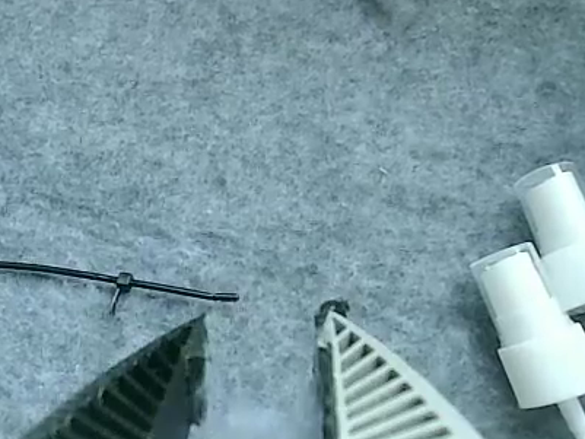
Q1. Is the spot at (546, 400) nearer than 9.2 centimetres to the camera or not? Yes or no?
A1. No

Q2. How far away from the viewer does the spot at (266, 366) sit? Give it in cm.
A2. 18.8 centimetres

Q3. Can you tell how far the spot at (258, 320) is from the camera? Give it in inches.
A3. 7.6 inches

